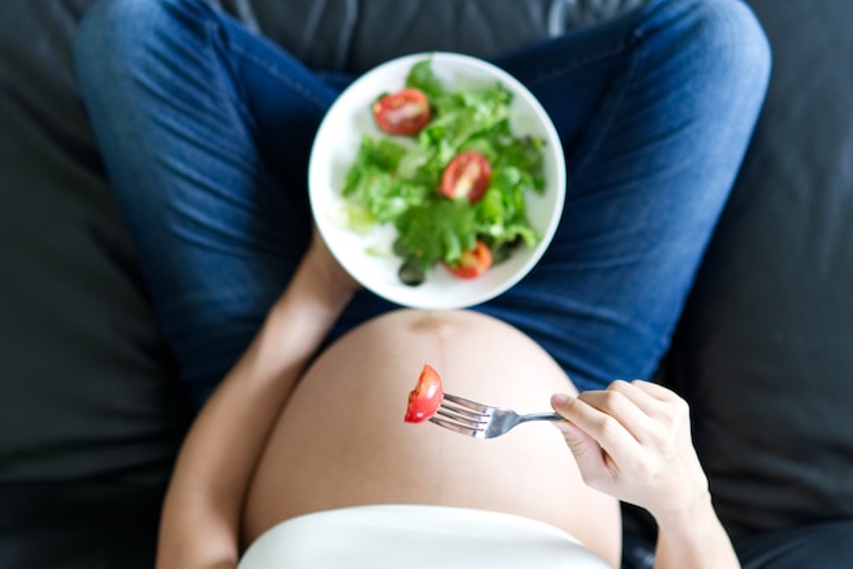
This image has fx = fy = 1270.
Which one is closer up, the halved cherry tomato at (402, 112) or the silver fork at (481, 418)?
The silver fork
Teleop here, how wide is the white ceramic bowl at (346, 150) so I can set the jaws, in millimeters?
Approx. 186 mm
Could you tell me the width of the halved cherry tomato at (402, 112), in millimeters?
Approx. 32 mm
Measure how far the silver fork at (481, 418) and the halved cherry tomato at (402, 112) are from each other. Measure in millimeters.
Approx. 301 mm
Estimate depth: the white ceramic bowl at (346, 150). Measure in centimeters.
Approx. 94.4 cm
